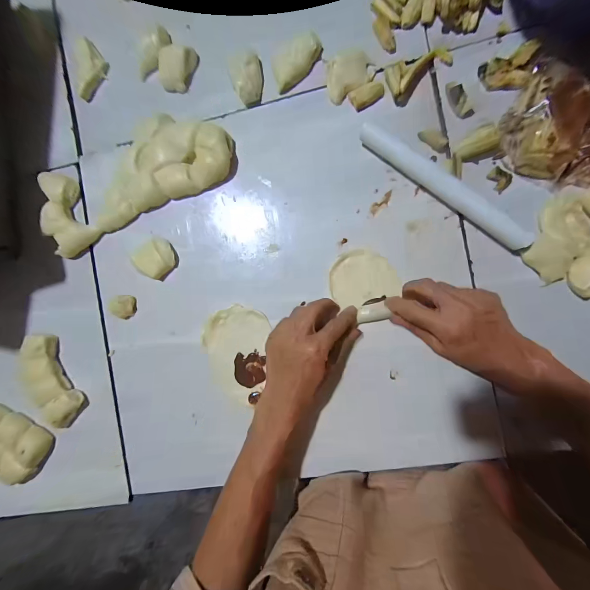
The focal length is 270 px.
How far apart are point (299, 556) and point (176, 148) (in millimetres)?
465

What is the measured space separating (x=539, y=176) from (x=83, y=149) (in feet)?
1.992

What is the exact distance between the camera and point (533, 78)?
304mm

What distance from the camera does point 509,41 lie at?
0.318m

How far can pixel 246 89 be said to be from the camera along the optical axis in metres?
0.351

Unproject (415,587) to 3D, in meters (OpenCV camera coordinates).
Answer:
(0.091, 0.221, 0.206)

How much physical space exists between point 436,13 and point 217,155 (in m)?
0.311

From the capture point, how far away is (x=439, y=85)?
1.095 feet

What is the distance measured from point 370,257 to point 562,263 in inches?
8.38

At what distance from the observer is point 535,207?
31.8 centimetres

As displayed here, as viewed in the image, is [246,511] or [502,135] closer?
[246,511]

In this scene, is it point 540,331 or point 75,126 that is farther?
point 540,331

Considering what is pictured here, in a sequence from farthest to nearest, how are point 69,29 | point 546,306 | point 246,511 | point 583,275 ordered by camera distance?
point 546,306 > point 69,29 > point 583,275 > point 246,511

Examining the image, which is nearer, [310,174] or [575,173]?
[575,173]

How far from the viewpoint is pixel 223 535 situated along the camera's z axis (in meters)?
0.275

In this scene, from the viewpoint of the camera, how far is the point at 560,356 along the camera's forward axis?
0.475 meters

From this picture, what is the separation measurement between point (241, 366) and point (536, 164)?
0.426m

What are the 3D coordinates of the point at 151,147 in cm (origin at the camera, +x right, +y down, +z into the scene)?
(-19.4, -19.9, 36.8)

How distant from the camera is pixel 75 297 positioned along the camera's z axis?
39.7 cm

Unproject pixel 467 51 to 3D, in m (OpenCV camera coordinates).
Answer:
(0.206, -0.291, 0.327)

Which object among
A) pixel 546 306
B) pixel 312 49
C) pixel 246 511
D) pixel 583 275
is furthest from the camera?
pixel 546 306

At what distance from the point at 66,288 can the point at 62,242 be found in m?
0.066

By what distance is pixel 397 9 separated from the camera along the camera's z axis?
33.1 centimetres
